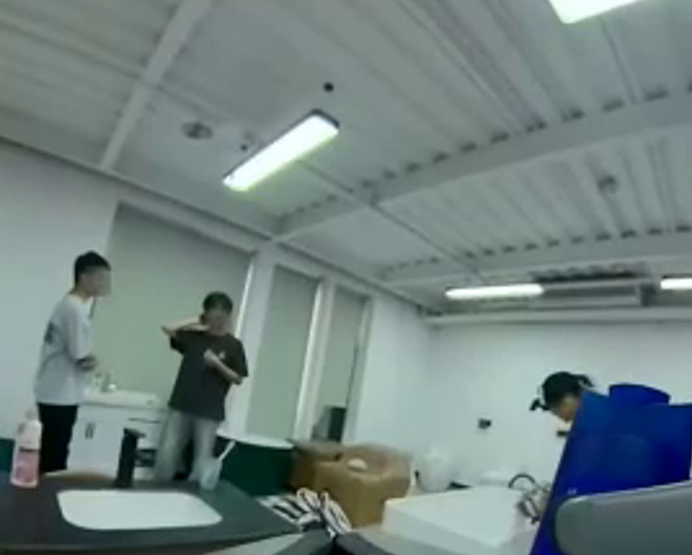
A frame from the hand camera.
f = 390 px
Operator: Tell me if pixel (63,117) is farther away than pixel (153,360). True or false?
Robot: false
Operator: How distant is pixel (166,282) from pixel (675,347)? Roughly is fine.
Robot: 5.4 m
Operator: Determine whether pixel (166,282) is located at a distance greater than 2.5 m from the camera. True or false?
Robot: true
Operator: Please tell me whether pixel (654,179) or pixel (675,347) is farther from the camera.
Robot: pixel (675,347)
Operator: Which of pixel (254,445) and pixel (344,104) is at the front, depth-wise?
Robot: pixel (344,104)
